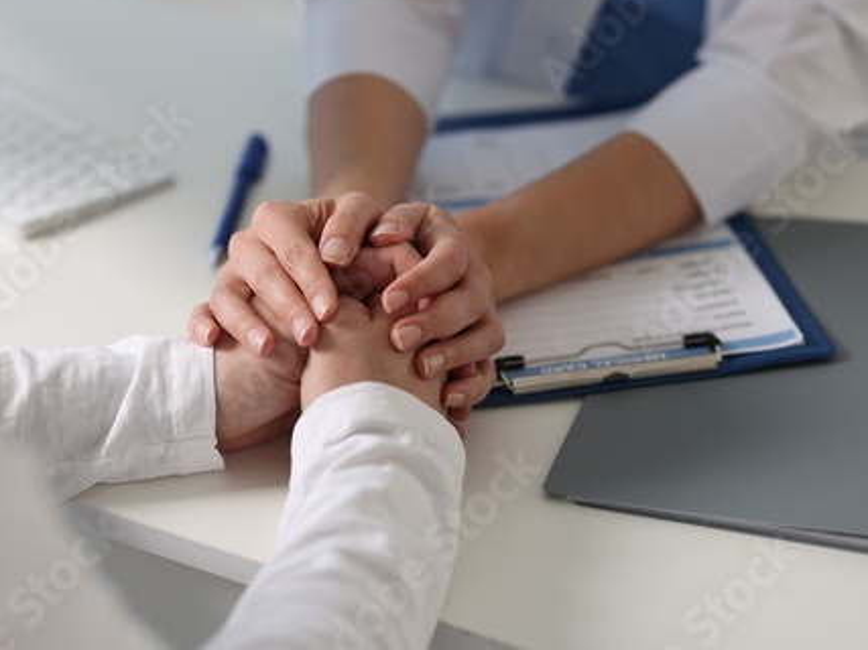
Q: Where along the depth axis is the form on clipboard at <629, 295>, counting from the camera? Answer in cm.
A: The depth is 111.4 cm.
